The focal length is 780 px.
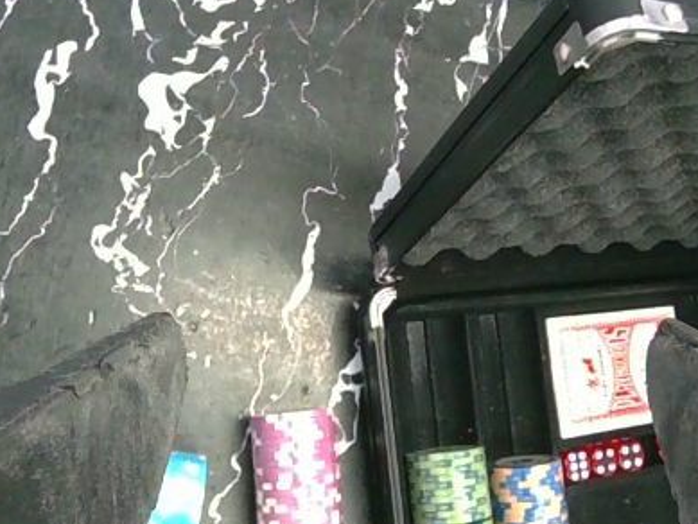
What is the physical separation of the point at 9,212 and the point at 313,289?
147 millimetres

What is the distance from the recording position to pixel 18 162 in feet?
1.231

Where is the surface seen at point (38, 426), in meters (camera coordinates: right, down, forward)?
(-0.037, 0.020, 0.098)

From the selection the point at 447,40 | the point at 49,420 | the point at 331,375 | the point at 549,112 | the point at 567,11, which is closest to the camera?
the point at 49,420

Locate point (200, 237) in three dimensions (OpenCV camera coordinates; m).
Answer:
(-0.073, -0.012, 0.396)

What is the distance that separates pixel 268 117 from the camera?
41.5 centimetres

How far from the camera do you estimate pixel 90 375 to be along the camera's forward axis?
4.47 inches

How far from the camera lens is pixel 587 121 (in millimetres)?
277

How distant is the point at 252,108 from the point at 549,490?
248 millimetres

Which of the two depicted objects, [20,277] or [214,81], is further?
[214,81]

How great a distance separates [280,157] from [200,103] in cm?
4.9

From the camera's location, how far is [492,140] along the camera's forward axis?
26.2 centimetres

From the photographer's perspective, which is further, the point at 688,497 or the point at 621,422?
the point at 621,422

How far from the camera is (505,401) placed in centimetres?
41.8

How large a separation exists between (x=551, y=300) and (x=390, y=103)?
143 millimetres

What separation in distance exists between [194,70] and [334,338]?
0.156 m

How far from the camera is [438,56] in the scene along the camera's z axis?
453 mm

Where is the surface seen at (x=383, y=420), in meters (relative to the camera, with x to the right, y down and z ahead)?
(0.017, 0.077, 0.381)

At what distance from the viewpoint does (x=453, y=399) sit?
1.335 ft

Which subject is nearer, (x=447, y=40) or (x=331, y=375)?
(x=331, y=375)

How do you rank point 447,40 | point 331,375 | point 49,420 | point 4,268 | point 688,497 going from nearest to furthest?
1. point 49,420
2. point 688,497
3. point 4,268
4. point 331,375
5. point 447,40

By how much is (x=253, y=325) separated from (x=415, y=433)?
9.9cm

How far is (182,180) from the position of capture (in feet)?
1.302
